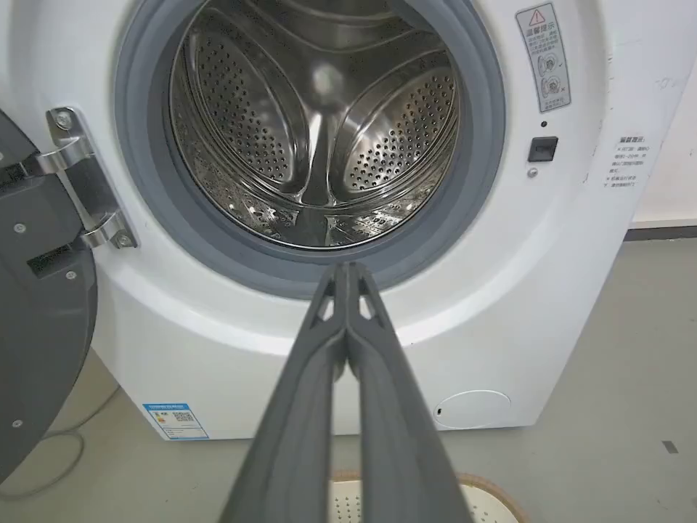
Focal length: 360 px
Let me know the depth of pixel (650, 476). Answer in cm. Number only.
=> 51.4
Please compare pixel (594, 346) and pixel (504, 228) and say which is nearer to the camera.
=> pixel (504, 228)
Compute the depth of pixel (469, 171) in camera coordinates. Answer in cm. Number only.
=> 32.6
